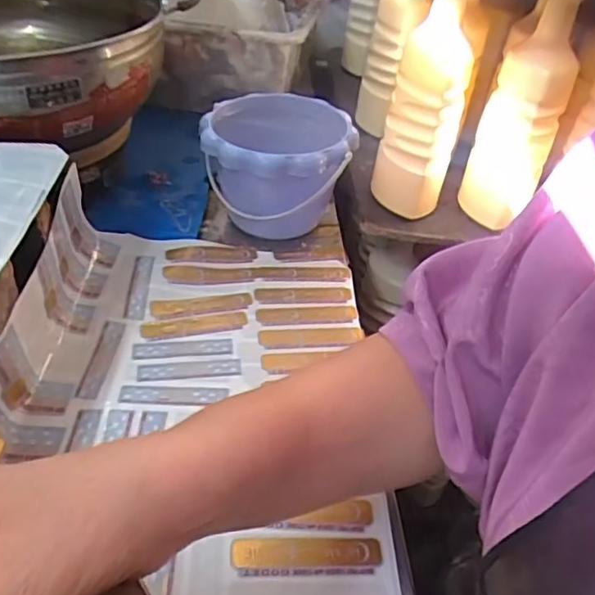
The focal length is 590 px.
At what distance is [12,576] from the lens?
0.632 ft

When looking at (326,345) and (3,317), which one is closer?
(3,317)

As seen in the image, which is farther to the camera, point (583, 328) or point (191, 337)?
point (191, 337)

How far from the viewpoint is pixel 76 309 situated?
1.714 ft

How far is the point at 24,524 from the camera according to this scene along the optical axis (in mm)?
203

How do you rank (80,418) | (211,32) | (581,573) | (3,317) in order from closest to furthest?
(581,573) → (3,317) → (80,418) → (211,32)

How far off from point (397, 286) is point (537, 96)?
0.287 meters

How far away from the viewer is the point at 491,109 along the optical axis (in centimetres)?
60.8

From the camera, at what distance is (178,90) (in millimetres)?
891

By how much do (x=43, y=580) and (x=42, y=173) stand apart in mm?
342

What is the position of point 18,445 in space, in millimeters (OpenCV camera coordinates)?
(-200, 106, 424)

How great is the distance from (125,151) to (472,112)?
1.399 feet

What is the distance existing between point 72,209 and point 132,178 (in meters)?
0.174

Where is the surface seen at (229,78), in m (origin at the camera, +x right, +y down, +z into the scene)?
(-0.103, -0.333, 0.880)

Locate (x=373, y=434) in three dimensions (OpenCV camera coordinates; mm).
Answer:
(40, 72, 313)

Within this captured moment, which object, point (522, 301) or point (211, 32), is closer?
point (522, 301)

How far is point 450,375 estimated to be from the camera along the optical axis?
1.041 ft

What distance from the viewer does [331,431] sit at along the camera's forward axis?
29.3 cm

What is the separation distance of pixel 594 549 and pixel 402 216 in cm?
47.6

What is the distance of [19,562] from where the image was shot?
0.640ft

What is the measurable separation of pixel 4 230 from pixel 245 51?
1.869 ft

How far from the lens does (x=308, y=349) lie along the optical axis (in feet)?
1.719

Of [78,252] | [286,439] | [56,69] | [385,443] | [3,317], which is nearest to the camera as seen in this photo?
[286,439]
